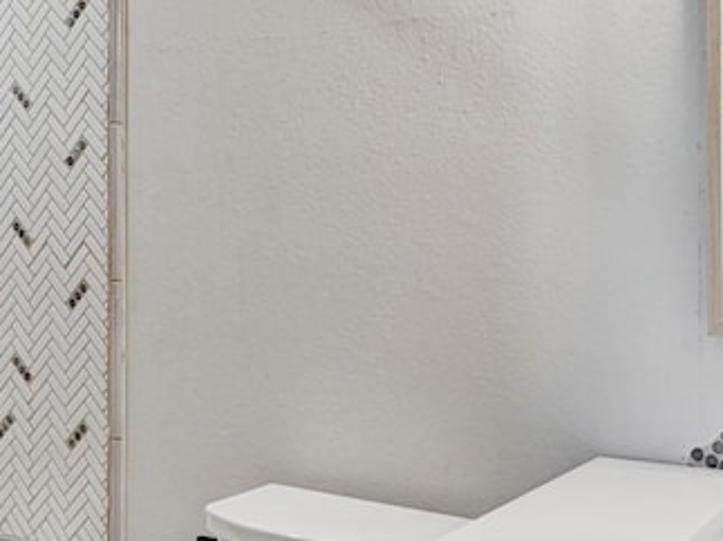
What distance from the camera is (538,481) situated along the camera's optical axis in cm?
143

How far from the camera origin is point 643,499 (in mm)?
1142

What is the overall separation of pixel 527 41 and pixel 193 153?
0.65 meters

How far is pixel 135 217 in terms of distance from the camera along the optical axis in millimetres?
1838

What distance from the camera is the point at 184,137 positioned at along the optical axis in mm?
1781

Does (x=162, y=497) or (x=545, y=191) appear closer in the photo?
(x=545, y=191)

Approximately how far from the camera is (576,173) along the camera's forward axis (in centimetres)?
139

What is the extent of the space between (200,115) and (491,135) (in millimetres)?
566

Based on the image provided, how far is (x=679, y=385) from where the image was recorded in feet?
4.30

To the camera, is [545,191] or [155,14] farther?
[155,14]

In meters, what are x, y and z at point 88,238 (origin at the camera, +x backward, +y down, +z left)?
(-1.88, -0.06, 0.50)

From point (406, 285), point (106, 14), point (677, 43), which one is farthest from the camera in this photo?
point (106, 14)

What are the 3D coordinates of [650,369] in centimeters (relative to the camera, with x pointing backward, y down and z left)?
(-133, 14, -40)

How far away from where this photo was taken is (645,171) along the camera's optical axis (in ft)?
4.36

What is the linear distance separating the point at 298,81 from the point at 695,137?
678mm

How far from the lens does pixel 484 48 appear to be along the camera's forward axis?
1.47m

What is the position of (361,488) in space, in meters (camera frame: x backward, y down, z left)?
(-1.60, 0.35, 0.00)

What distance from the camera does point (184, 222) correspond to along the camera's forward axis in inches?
70.3

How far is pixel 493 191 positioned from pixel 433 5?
1.02 ft

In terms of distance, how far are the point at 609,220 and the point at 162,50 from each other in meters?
0.89

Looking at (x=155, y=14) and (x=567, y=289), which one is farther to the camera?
(x=155, y=14)

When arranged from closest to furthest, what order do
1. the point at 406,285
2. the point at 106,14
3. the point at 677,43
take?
the point at 677,43 < the point at 406,285 < the point at 106,14

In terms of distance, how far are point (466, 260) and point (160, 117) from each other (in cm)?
66
